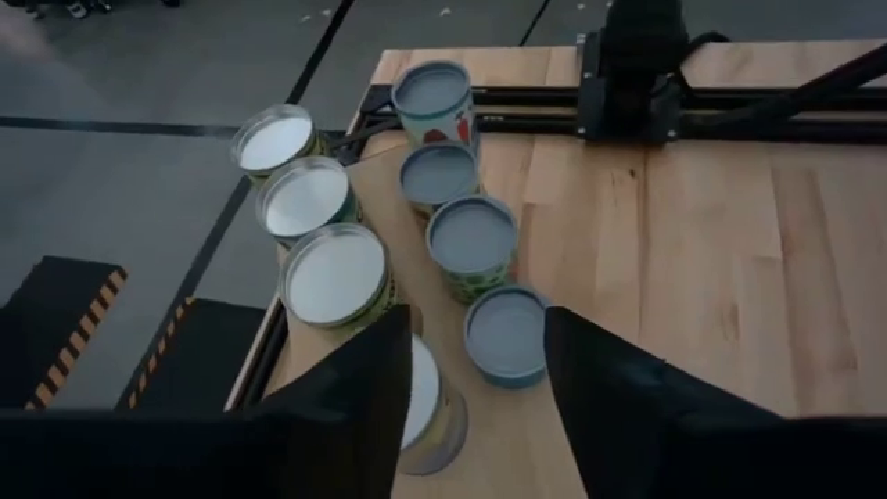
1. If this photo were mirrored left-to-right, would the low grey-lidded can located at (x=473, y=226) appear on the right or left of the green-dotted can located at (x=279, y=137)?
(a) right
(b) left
b
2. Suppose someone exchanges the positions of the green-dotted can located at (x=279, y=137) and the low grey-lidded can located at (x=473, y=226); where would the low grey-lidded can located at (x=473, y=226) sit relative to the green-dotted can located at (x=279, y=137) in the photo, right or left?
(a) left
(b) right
a
